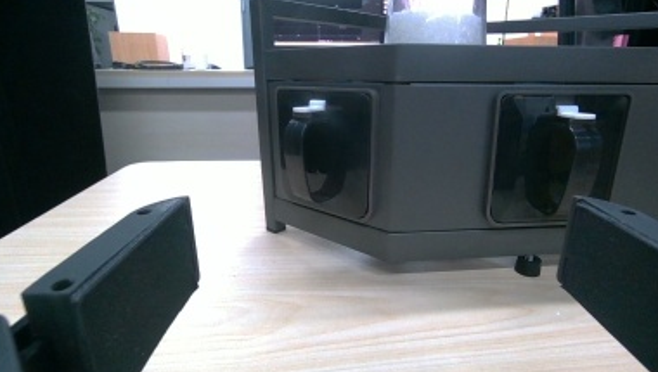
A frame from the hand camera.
Operator: Camera distance of pixel (x=33, y=130)? Roughly is fine.
Robot: About 1228 mm
Operator: Camera distance of pixel (x=582, y=192)? Roughly is fine.
Robot: About 216 mm
Operator: Camera distance of pixel (x=515, y=284)? Roughly is fine.
Robot: About 240 mm
Operator: Camera distance of pixel (x=504, y=101)? Roughly is fine.
Robot: About 215 mm
Operator: Camera distance of pixel (x=350, y=350)? Roughly is fine.
Robot: About 184 mm
Operator: Camera distance of pixel (x=650, y=338)? Roughly is fine.
Robot: About 70 mm
